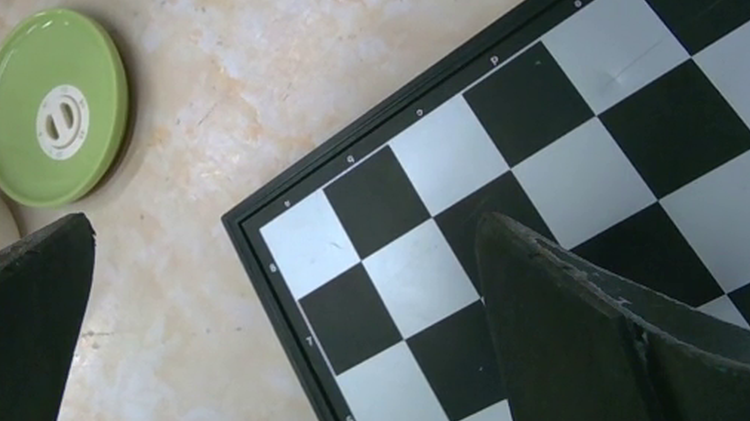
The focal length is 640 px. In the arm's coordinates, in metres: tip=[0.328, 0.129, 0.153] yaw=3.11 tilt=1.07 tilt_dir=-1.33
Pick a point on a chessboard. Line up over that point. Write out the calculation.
Chessboard: at (678, 113)
Spot straight below the gripper: (423, 228)
Gap right in the picture ≈ 0.092 m
Gap up in the picture ≈ 0.039 m
Picture right, in the arm's axes = (cos(yaw), sin(yaw)) = (cos(3.11), sin(3.11)) = (-1.000, 0.032)
Picture up, in the arm's axes = (-sin(yaw), cos(yaw)) = (-0.032, -1.000)
Move = gap right × picture right + gap up × picture up = 0.092 × (-1.000, 0.032) + 0.039 × (-0.032, -1.000) = (-0.093, -0.036) m
Goal = tip + move = (0.328, 0.129) + (-0.093, -0.036) = (0.235, 0.093) m
Length of the move = √((-0.093)² + (-0.036)²) = 0.100 m
Lined up already (within 0.02 m)? 0.100 ≥ 0.02, so no
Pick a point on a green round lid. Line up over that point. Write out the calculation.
Green round lid: at (54, 92)
Spot straight below the gripper: (423, 228)
Gap right in the picture ≈ -0.221 m
Gap up in the picture ≈ 0.078 m
Picture right, in the arm's axes = (cos(yaw), sin(yaw)) = (cos(3.11), sin(3.11)) = (-1.000, 0.032)
Picture up, in the arm's axes = (-sin(yaw), cos(yaw)) = (-0.032, -1.000)
Move = gap right × picture right + gap up × picture up = -0.221 × (-1.000, 0.032) + 0.078 × (-0.032, -1.000) = (0.219, -0.085) m
Goal = tip + move = (0.328, 0.129) + (0.219, -0.085) = (0.547, 0.044) m
Length of the move = √(0.219² + (-0.085)²) = 0.235 m
Lined up already (within 0.02 m)? 0.235 ≥ 0.02, so no
